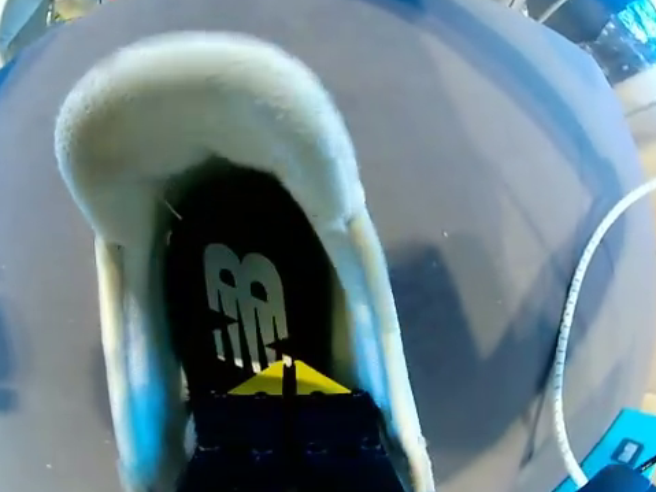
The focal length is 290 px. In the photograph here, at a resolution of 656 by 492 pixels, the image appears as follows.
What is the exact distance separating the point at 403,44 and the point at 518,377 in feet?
0.874

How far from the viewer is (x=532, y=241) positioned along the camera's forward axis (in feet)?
0.600

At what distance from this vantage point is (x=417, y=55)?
18.1 centimetres

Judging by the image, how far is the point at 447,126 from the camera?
0.176m

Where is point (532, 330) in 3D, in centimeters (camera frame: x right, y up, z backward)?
(16.0, -6.3, -17.6)

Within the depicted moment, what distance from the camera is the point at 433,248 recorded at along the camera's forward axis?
163mm

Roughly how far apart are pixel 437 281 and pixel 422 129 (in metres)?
0.096

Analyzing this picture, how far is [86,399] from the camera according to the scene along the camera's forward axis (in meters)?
0.113

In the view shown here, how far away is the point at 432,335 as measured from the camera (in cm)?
15.8

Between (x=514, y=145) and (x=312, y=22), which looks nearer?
(x=312, y=22)

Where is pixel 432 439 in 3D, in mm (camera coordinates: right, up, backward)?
(73, -126, -152)

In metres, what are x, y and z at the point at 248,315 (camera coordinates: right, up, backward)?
(-0.030, -0.027, -0.106)

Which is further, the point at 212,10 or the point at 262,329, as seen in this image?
the point at 212,10

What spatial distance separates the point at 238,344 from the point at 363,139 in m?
0.129

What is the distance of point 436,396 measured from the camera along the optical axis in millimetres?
155

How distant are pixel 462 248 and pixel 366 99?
0.110 metres

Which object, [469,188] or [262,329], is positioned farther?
[469,188]

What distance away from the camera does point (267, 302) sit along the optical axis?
0.106 meters

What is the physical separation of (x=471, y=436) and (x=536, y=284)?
0.121 meters

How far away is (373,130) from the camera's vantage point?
0.164 metres

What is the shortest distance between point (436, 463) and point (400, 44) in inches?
12.07
